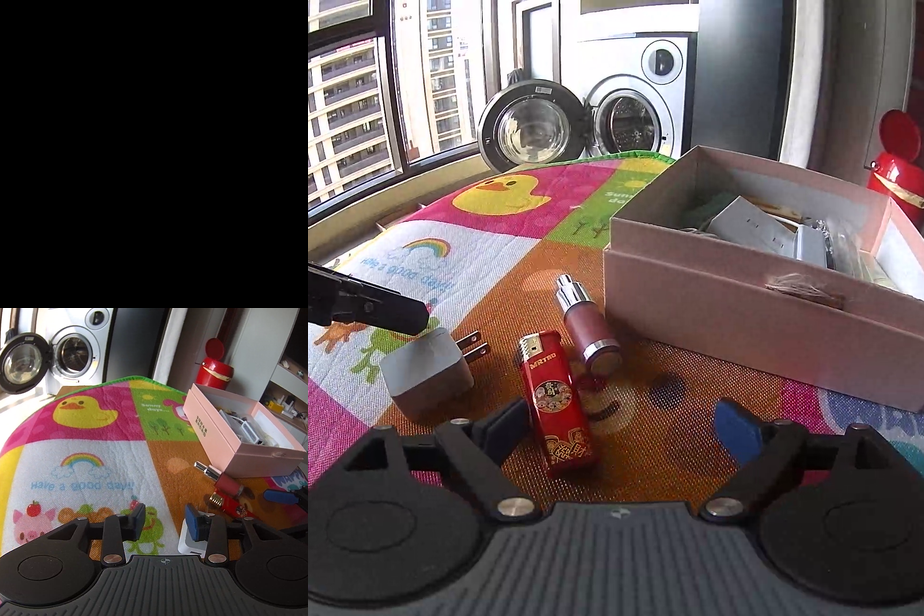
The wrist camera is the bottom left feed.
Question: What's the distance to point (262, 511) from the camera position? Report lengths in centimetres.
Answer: Point (262, 511) sits about 21.9 centimetres away.

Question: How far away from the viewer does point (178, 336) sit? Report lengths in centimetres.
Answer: Maybe 93.5 centimetres.

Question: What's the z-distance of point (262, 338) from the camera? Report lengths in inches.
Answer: That's 42.2 inches.

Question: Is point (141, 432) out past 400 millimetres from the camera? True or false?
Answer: false

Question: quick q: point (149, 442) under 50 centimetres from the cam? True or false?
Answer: true

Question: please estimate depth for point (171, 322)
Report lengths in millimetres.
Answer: I'd say 871 millimetres.

